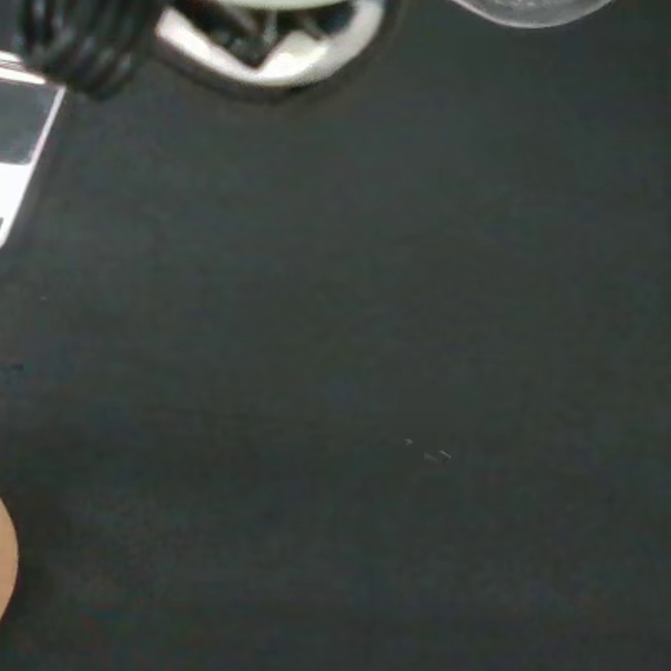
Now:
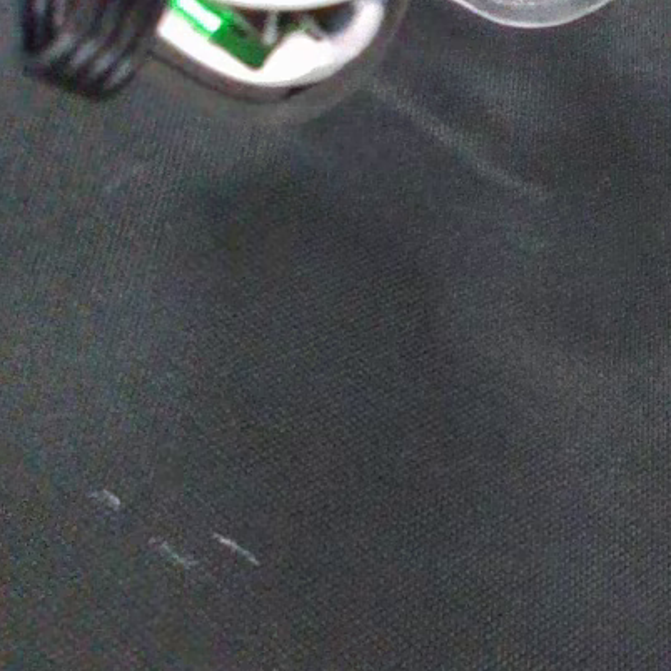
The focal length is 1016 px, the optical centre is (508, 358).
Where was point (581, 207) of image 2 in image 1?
[556, 335]
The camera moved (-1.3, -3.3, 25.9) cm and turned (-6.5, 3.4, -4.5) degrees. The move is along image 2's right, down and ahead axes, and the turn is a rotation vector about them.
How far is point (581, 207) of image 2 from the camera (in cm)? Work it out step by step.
Same point in image 1: (556, 335)
Lens distortion: small
With the camera's turn undone = (556, 335) rotated by (6.5, -3.4, 4.5) degrees = (502, 221)
Disparity in x = 502 - 581 = -79 px
Pixels from centre = 502 - 508 = -6 px
Depth = (focal length * move right - pixels from centre * move ahead) / disparity = (1016 * (-1.3) - (-6) * 25.9) / (-79) = (-1320.8 - (-155.4)) / (-79) = -1165.4 / (-79) = 14.8 cm
